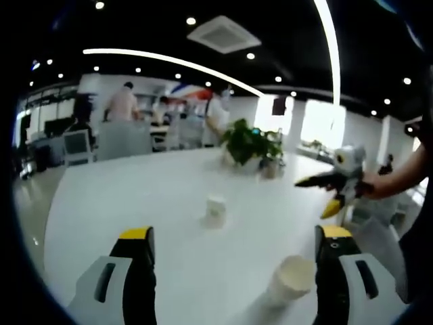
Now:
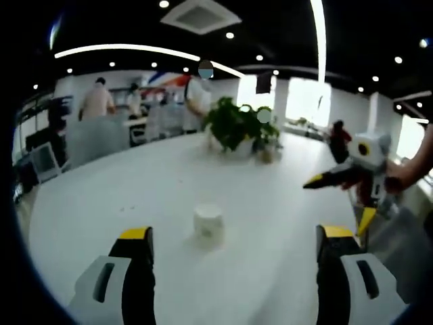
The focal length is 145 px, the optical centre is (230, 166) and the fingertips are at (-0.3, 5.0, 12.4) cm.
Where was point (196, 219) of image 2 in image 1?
[209, 204]
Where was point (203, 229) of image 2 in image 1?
[212, 211]
